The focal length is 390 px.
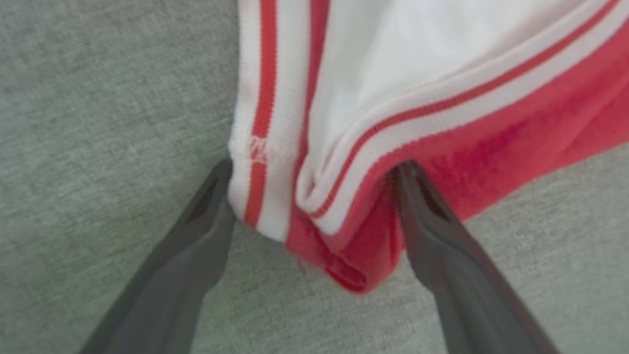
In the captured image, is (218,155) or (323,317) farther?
(323,317)

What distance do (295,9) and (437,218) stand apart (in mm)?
54

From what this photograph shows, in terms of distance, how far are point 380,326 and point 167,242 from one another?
0.238ft

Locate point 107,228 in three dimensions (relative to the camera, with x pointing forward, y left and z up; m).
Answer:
(0.090, 0.049, -0.012)

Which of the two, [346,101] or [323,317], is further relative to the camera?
[323,317]

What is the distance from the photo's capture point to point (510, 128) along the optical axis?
0.097 m

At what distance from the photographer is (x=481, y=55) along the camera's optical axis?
8.9 centimetres

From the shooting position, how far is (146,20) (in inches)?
2.94

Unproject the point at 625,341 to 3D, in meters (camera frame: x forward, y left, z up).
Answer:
(0.150, -0.118, -0.063)

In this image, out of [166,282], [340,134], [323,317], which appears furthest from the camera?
[323,317]

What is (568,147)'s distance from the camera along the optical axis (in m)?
0.103

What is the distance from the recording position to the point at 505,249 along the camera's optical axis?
0.116m

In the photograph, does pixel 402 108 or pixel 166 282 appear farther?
pixel 402 108

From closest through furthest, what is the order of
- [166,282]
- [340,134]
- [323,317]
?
[166,282] < [340,134] < [323,317]

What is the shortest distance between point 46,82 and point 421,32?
8.1 cm

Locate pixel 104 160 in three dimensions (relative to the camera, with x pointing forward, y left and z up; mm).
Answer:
(84, 47, 4)

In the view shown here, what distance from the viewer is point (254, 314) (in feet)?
0.352

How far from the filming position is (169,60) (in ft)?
0.257

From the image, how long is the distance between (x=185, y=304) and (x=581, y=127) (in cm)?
10.5

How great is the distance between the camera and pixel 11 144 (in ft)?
0.258

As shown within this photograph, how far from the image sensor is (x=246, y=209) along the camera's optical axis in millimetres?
93

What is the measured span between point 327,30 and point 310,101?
0.016 meters

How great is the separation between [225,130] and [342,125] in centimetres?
2.7
